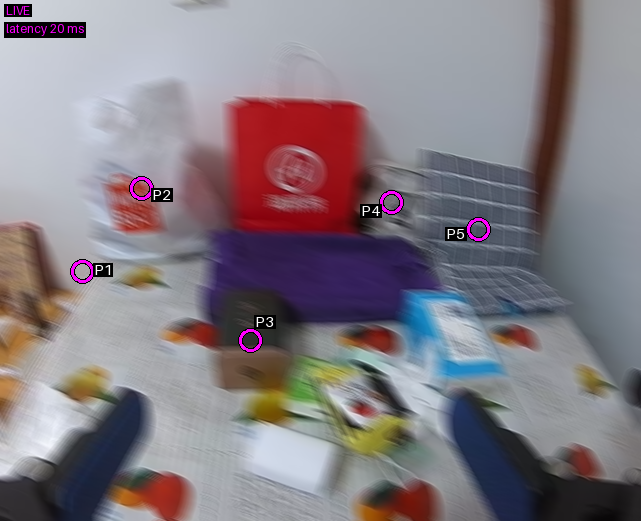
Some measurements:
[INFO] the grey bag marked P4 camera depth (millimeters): 682
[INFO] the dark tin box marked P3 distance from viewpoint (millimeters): 381
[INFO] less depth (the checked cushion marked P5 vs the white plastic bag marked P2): white plastic bag
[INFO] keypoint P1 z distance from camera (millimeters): 782
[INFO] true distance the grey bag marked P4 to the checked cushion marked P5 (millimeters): 178
